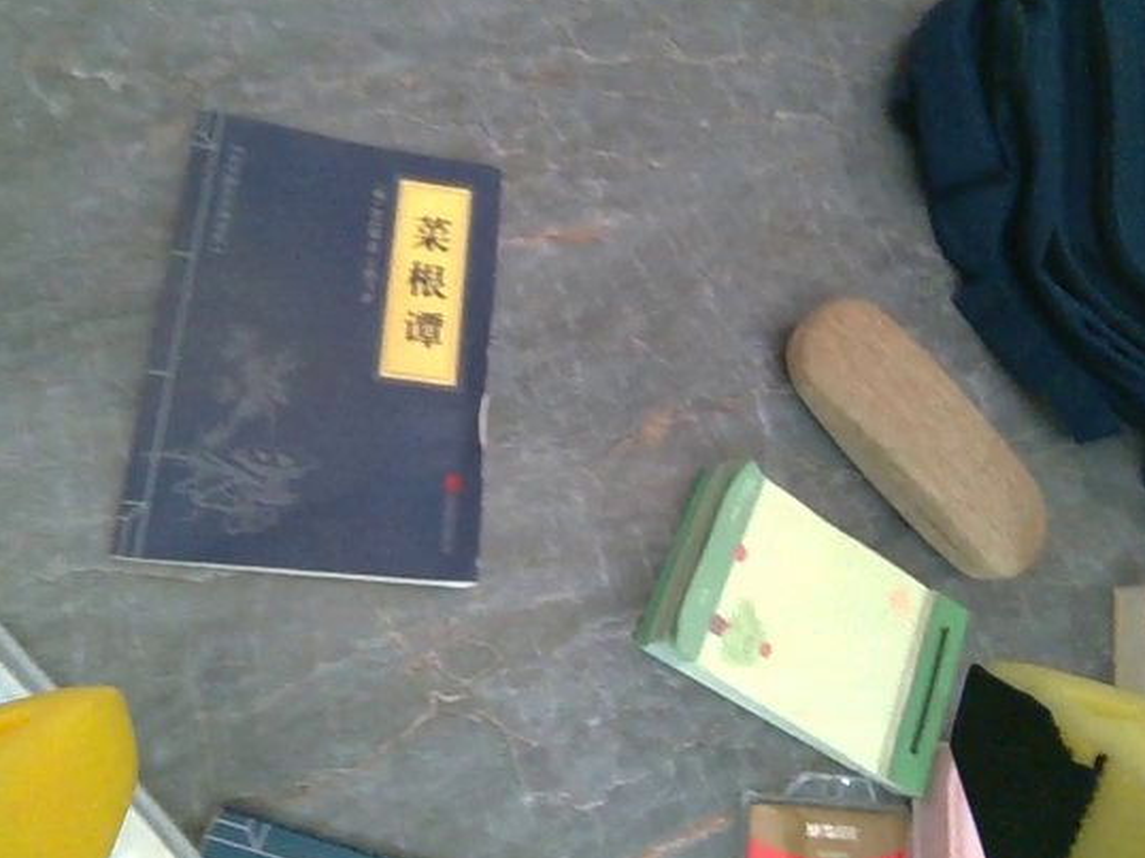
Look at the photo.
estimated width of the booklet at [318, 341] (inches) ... 5
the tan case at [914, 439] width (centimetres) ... 6
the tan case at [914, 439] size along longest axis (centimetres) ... 16
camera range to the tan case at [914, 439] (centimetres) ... 39
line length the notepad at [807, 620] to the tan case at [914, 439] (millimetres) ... 101
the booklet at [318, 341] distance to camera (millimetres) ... 331
